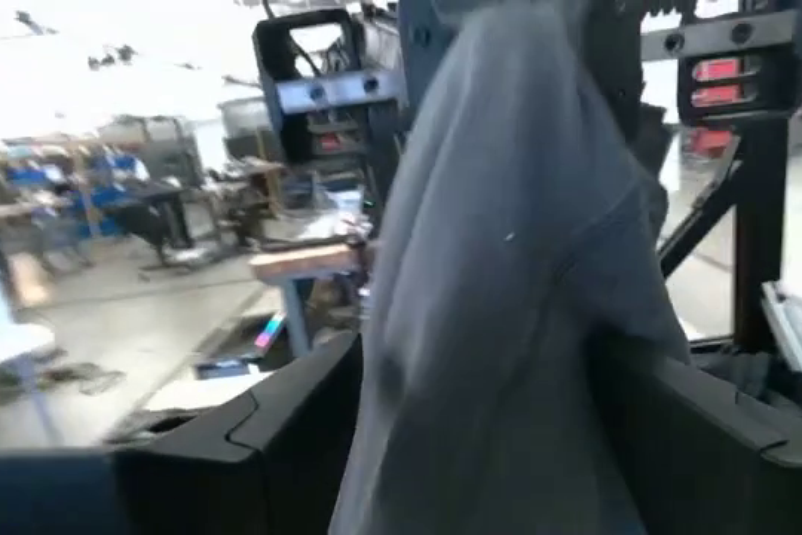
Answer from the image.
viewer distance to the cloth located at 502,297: 8.9 cm
